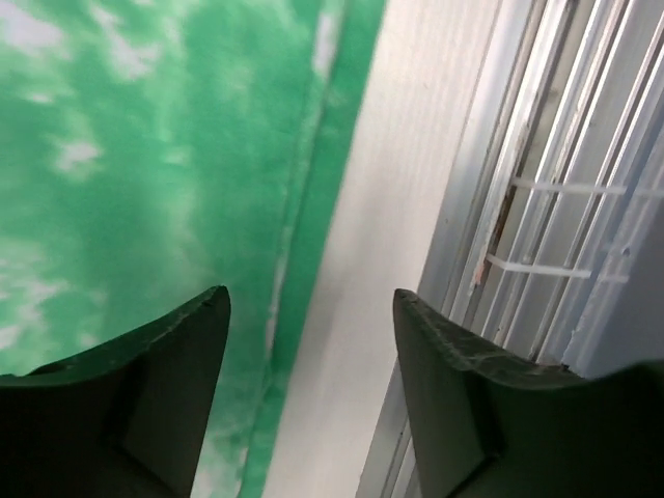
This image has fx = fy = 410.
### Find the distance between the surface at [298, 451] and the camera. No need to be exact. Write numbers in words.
Eight inches

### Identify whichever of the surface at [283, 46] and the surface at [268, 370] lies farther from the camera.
The surface at [268, 370]

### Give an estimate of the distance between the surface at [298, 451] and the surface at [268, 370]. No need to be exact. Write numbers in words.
Two inches

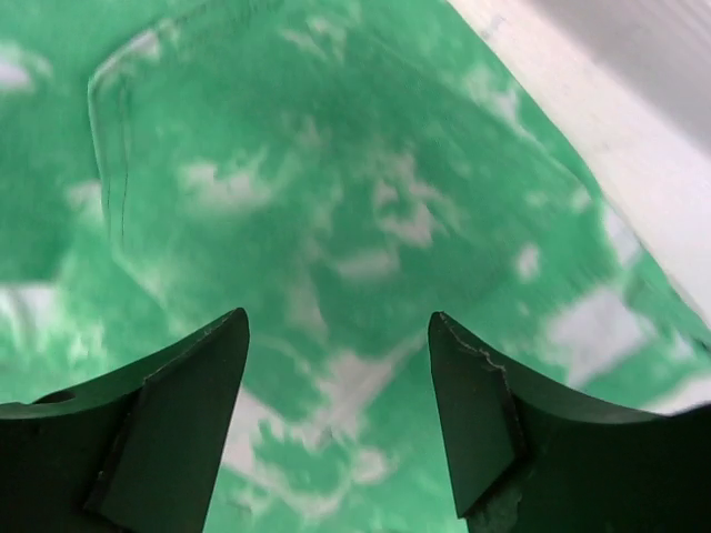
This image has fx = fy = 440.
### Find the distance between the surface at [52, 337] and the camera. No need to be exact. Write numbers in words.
Eight inches

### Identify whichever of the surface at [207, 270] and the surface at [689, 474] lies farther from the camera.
The surface at [207, 270]

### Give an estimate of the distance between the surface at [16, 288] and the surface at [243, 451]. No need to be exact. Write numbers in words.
Five inches

